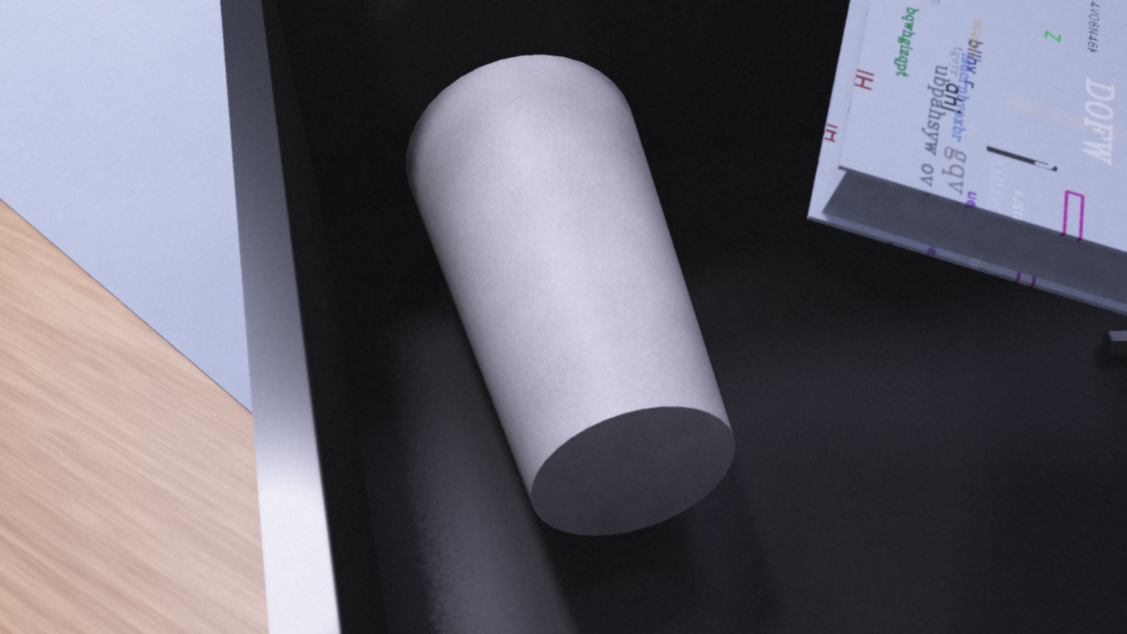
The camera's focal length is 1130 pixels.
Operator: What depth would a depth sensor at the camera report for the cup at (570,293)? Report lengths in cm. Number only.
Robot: 24.6
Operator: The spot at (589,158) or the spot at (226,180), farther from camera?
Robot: spot at (226,180)
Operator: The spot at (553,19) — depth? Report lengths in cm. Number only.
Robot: 31.7
